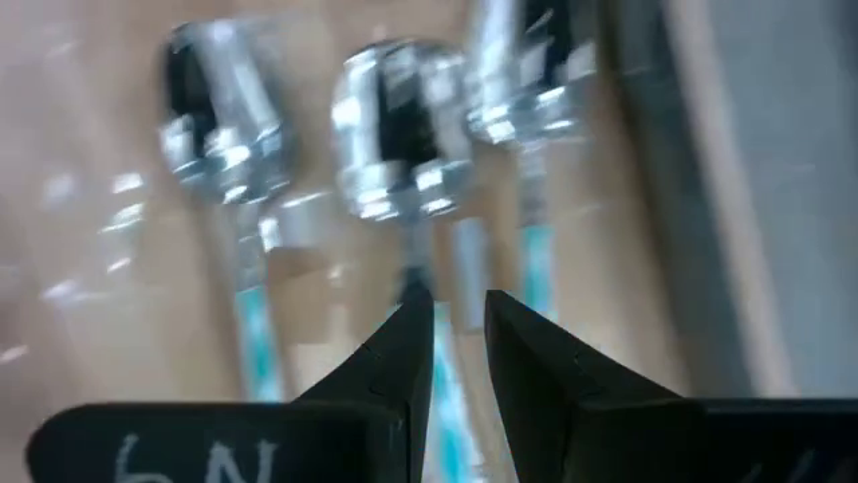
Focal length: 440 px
Only counting the approach direction, the teal spoon at pixel (404, 149) is forward of the fingertip plane by 42 mm.
Aligning the claw with the teal spoon at pixel (404, 149) in the end effector's frame takes 18 mm left and 34 mm up.
